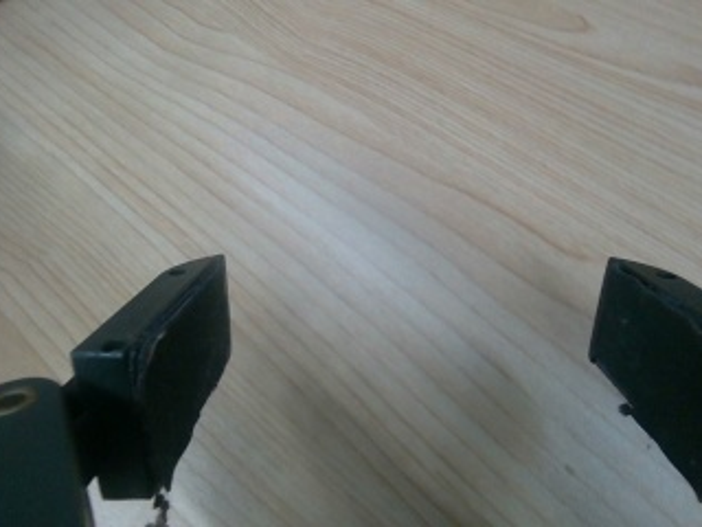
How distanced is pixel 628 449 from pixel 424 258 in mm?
70

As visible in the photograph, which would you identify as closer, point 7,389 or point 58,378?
point 7,389

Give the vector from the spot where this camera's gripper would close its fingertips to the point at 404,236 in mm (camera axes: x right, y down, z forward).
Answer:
(4, -15, 30)

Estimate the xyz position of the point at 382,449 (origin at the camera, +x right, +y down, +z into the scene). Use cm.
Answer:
(0.8, 4.5, 11.4)

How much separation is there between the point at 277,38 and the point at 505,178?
0.104 m

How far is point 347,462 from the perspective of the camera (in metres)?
0.113

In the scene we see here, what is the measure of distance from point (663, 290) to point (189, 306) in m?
0.078

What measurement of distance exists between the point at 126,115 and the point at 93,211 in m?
0.041

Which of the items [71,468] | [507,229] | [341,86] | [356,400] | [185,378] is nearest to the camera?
[71,468]

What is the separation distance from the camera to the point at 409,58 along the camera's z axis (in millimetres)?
177

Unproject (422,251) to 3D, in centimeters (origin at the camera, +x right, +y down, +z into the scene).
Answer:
(2.1, -0.4, 13.9)

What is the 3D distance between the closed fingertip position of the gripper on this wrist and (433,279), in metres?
0.026

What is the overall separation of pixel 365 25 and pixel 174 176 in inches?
3.79

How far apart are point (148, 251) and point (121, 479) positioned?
3.43 inches

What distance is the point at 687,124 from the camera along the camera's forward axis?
6.21 inches

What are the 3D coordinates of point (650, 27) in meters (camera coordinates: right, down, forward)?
(0.117, -0.092, 0.182)

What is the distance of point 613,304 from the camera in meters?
0.088

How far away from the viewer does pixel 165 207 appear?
0.150 m

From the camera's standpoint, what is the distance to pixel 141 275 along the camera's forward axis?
0.456ft

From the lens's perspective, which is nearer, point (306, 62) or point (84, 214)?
point (84, 214)

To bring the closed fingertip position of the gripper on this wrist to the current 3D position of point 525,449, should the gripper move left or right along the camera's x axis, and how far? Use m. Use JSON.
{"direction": "right", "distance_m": 0.030}

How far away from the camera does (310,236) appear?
0.469 ft

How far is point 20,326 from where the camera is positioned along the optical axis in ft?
0.436

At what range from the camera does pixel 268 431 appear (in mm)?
117

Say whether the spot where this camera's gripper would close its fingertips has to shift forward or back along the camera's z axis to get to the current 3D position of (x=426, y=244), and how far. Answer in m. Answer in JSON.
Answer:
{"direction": "forward", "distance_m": 0.028}

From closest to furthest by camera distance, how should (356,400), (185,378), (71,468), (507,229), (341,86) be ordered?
(71,468), (185,378), (356,400), (507,229), (341,86)
